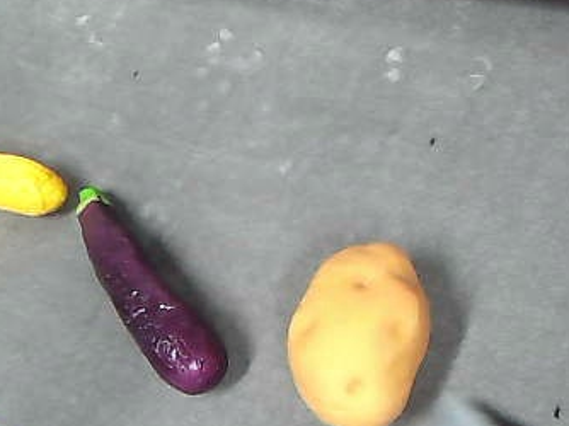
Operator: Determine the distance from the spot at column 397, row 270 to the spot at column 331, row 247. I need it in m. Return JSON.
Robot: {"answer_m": 0.076}
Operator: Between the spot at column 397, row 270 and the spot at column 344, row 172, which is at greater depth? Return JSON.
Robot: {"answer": "spot at column 344, row 172"}
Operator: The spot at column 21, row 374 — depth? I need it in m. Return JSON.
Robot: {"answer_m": 0.443}
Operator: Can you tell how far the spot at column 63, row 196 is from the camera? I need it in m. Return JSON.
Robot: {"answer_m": 0.485}
